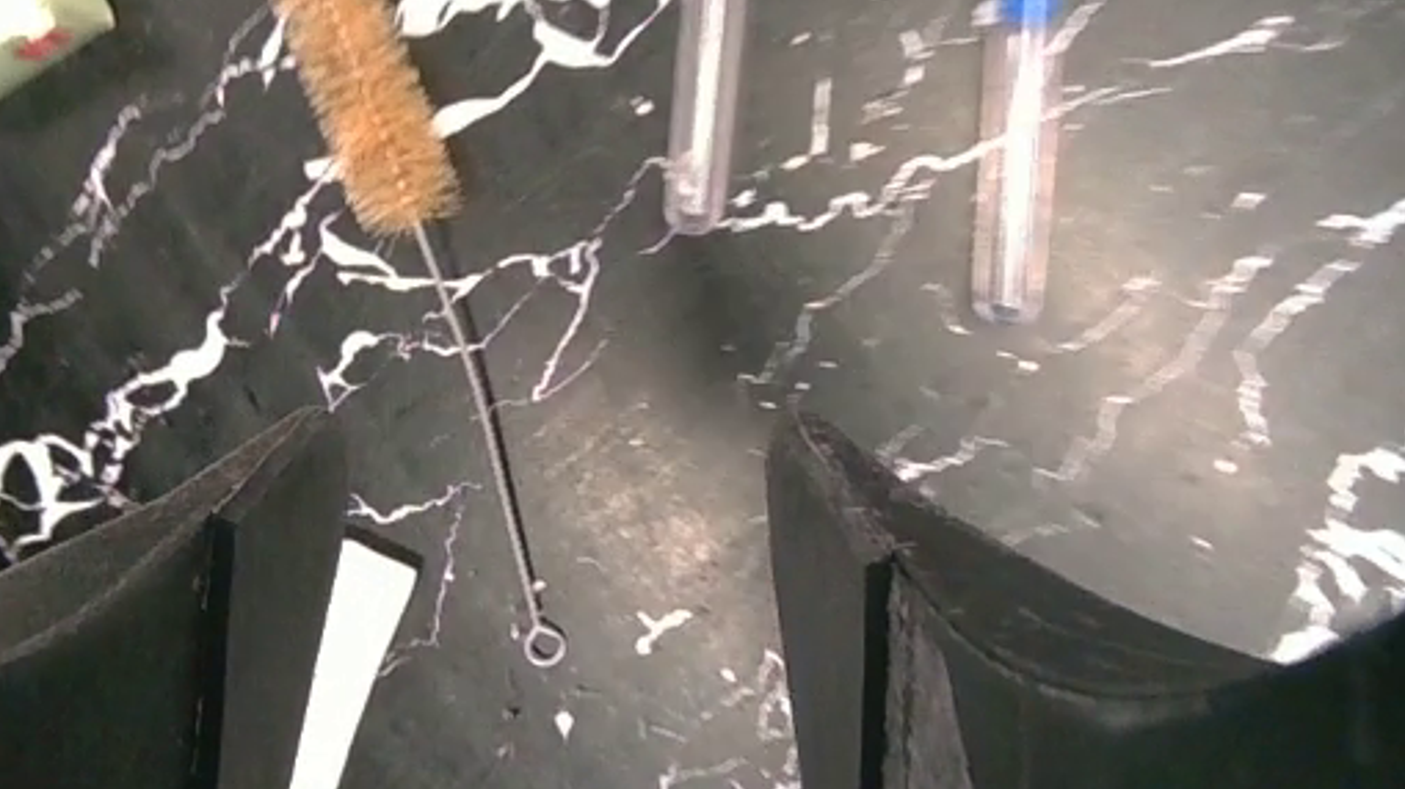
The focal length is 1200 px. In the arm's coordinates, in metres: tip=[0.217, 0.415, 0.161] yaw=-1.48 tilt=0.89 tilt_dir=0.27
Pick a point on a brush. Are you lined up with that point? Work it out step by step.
Brush: pixel (335, 37)
Spot straight below the gripper: (697, 366)
Error right in the picture ≈ -0.079 m
Error up in the picture ≈ 0.077 m
Picture right, in the arm's axes = (cos(yaw), sin(yaw)) = (cos(-1.48), sin(-1.48)) = (0.091, -0.996)
Picture up, in the arm's axes = (-sin(yaw), cos(yaw)) = (0.996, 0.091)
Move = error right × picture right + error up × picture up = -0.079 × (0.091, -0.996) + 0.077 × (0.996, 0.091) = (0.070, 0.086) m
New position = tip + move = (0.217, 0.415) + (0.070, 0.086) = (0.287, 0.501) m
Length of the move = √(0.070² + 0.086²) = 0.111 m
Lined up (within 0.02 m)? 0.111 ≥ 0.02, so no
